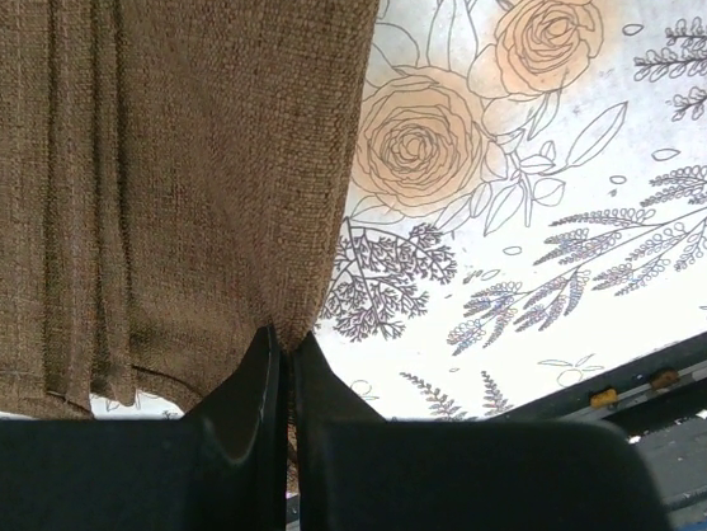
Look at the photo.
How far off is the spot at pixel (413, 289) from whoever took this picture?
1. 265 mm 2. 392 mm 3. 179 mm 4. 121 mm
3
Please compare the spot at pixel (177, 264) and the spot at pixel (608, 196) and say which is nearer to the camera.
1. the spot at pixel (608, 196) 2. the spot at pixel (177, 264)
2
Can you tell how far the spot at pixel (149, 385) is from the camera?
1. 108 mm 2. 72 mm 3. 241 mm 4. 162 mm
4
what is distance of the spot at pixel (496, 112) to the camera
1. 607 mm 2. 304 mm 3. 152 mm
3
